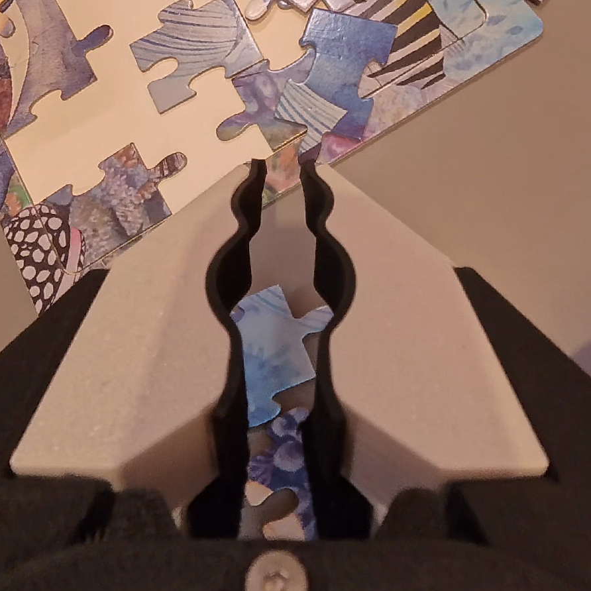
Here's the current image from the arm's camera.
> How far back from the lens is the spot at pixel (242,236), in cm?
Somewhere near 10.2 cm.
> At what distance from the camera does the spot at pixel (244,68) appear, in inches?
The depth is 7.8 in.
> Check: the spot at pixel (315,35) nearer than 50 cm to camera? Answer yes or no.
yes
